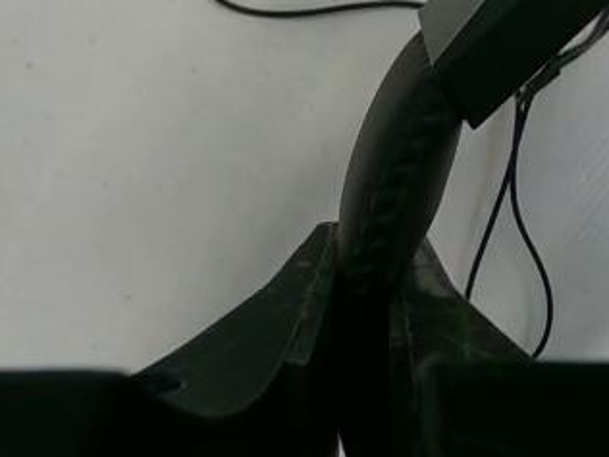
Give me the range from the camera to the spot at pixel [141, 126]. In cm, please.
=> Estimated at 39.8cm.
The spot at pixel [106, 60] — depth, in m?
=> Around 0.394m.
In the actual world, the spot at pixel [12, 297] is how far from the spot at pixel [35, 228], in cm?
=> They're about 3.8cm apart.
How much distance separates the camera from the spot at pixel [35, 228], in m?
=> Estimated at 0.406m.
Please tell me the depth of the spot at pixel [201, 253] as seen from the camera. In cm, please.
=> It's 40.7cm away.
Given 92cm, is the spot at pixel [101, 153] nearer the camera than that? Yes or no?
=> Yes.
